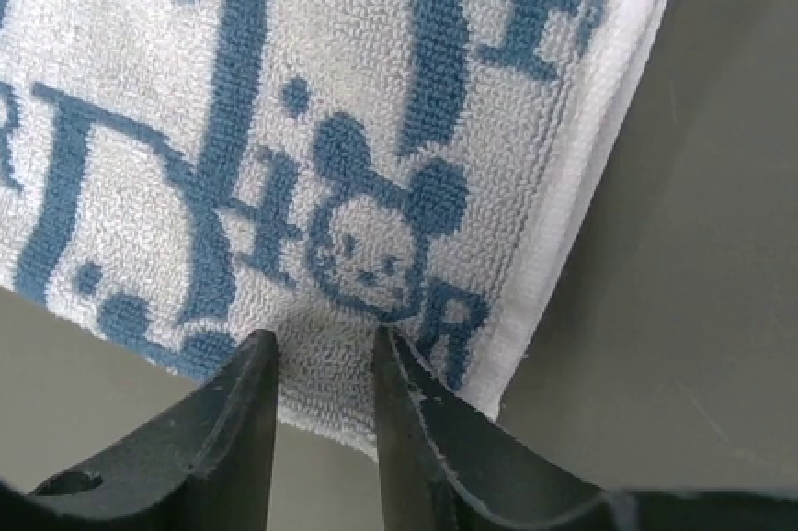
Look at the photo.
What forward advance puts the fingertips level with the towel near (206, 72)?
3.9 centimetres
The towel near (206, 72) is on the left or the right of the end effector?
left
